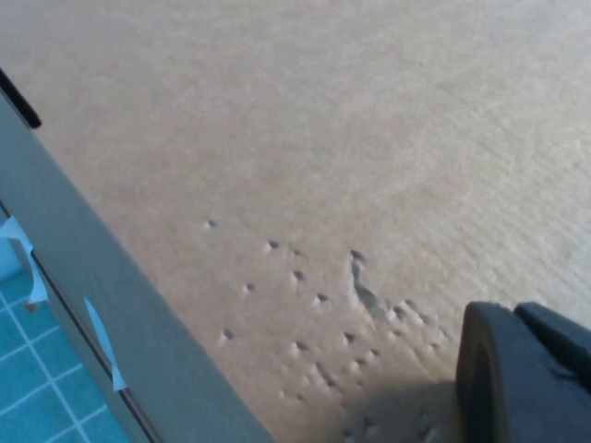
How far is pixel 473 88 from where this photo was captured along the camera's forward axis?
0.176m

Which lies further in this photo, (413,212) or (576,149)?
(576,149)

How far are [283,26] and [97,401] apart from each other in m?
0.310

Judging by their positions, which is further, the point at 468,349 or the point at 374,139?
the point at 374,139

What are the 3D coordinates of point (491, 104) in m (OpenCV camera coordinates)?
(0.062, -0.038, 0.172)

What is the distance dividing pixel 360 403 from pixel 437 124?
0.088m

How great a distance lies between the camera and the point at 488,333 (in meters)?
0.100

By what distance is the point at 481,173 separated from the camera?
0.155 metres

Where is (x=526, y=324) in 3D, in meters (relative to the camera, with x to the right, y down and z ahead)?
(0.044, 0.018, 0.106)

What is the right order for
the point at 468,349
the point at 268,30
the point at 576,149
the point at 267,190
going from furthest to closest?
the point at 268,30 → the point at 576,149 → the point at 267,190 → the point at 468,349

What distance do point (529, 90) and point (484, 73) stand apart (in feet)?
0.049

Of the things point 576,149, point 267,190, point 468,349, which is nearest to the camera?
point 468,349

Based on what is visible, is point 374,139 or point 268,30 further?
point 268,30

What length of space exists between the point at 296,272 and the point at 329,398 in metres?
0.030

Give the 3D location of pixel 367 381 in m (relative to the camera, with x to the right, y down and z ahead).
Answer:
(0.016, 0.032, 0.117)

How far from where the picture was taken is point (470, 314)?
4.47 inches

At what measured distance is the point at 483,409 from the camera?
0.100m

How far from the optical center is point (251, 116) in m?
0.159

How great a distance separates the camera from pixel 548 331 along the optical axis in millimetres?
99

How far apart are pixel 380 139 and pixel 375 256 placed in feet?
0.131

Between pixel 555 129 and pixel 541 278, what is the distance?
0.055 metres

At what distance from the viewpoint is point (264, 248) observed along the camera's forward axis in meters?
0.133

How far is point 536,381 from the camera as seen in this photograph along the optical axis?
3.36 inches
